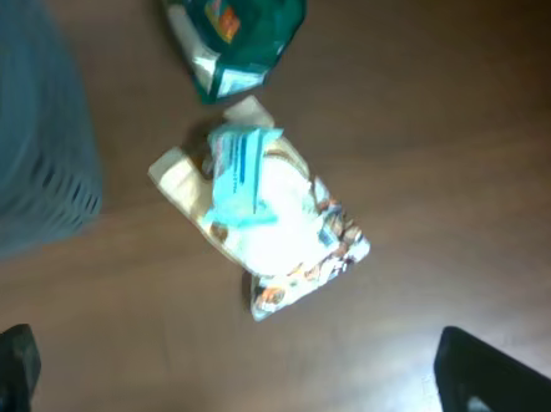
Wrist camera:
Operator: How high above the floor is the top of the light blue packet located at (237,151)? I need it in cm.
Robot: about 7.0 cm
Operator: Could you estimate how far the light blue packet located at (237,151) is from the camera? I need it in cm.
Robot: about 41.6 cm
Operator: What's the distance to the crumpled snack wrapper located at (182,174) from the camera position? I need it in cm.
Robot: about 46.0 cm
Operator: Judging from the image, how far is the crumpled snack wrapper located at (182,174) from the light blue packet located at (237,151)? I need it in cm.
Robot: about 7.9 cm
